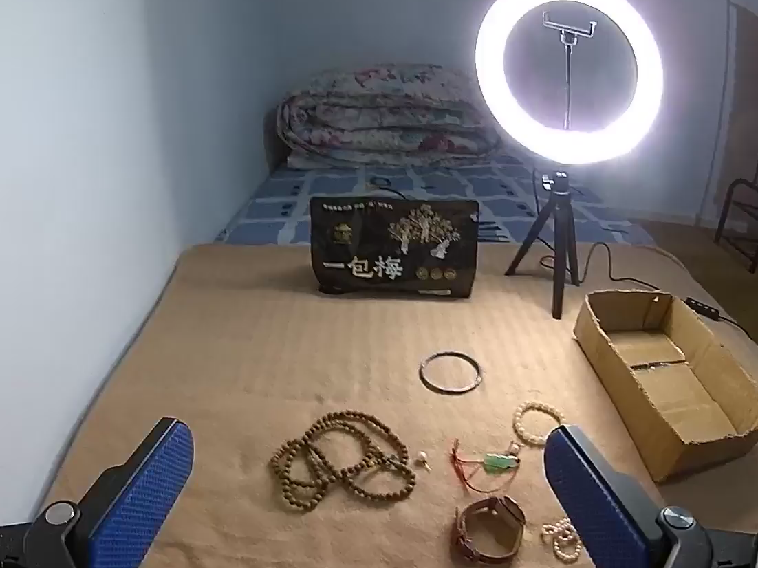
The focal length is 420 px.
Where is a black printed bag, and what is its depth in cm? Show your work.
Pixel: (395, 247)
Edge pixels: (310, 243), (477, 249)
Size in the image = √((477 − 310)² + (249 − 243)²) = 167 px
True size ≈ 23.7 cm
Depth = focal length × true size / size in the image = 420 × 23.7 / 167 = 59.6 cm
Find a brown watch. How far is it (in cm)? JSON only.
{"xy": [489, 531], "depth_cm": 30.7}
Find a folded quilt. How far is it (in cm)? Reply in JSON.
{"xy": [384, 118], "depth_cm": 121.4}
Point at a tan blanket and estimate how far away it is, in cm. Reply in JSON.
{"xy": [253, 352], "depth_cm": 51.2}
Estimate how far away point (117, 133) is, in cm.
47.9
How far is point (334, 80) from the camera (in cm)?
115.6
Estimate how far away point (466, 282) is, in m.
0.60
